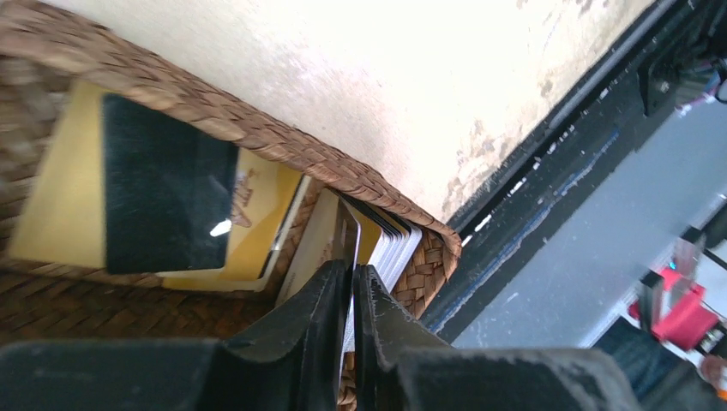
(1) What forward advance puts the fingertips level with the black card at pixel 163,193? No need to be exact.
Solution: about 4 cm
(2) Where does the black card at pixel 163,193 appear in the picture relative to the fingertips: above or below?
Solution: above
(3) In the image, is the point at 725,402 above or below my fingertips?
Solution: below
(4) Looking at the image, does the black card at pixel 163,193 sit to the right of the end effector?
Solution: no
